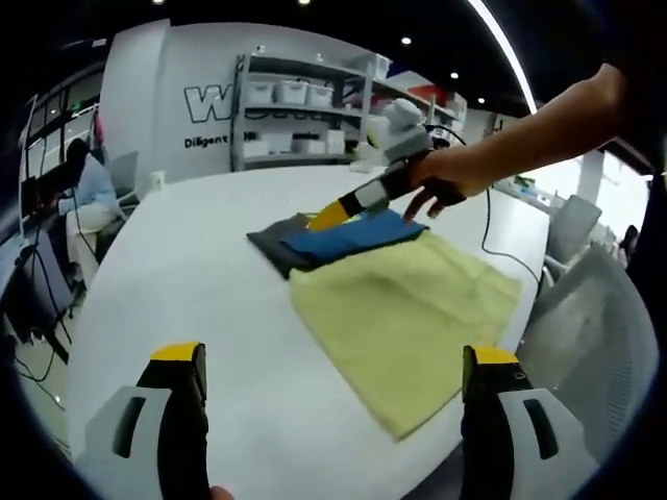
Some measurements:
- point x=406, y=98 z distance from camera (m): 2.90
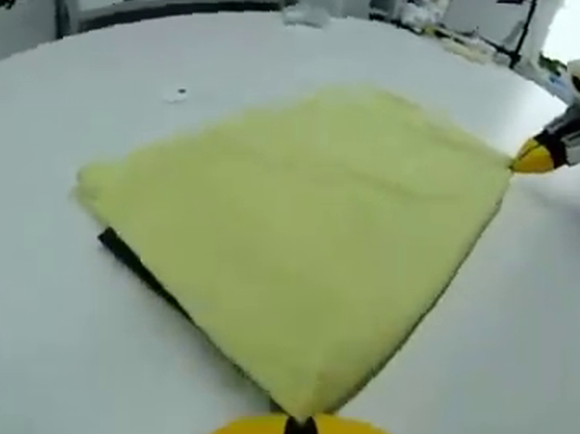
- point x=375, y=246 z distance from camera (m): 0.20
